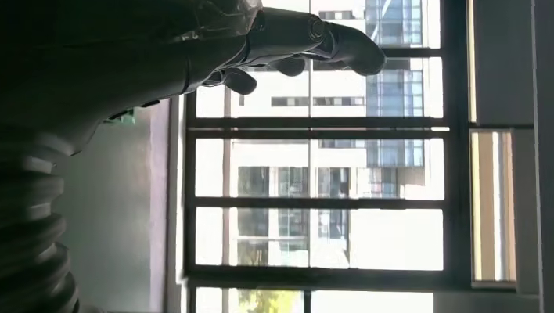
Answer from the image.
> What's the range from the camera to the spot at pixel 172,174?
2.86 m
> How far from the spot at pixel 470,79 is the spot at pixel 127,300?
2.78 m
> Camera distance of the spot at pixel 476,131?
2.59 m
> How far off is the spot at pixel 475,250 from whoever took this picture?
2.58 m
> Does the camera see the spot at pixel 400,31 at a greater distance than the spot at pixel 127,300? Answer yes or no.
yes
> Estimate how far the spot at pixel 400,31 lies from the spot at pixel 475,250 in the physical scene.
1.87 m
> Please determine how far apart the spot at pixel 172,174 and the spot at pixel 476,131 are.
2.47 m
